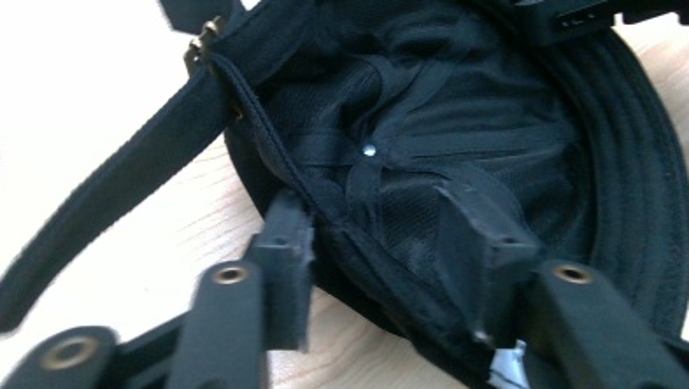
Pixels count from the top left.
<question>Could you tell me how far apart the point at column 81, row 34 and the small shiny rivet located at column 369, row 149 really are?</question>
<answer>16.6 centimeters</answer>
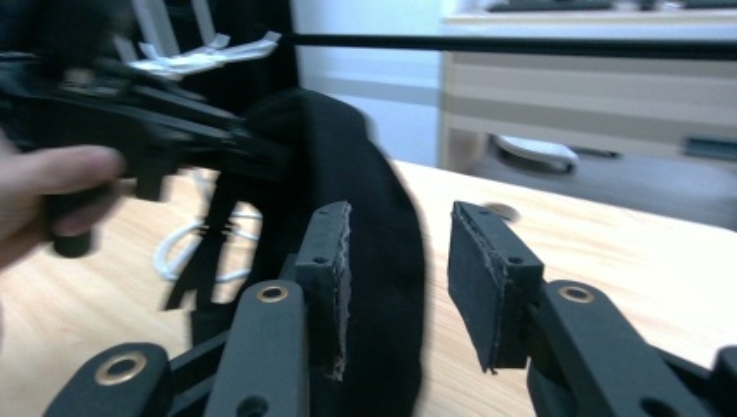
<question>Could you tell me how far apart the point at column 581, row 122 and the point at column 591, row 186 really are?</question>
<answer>42.4 centimeters</answer>
